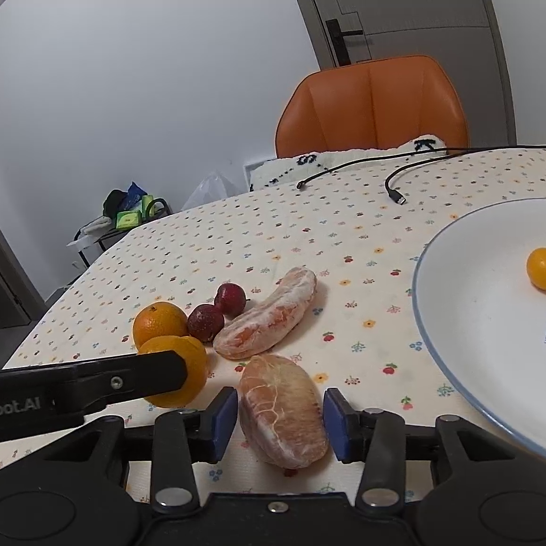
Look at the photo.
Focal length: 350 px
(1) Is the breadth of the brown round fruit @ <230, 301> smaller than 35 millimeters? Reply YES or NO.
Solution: YES.
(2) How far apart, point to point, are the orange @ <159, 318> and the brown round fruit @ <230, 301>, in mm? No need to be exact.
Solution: 51 millimeters.
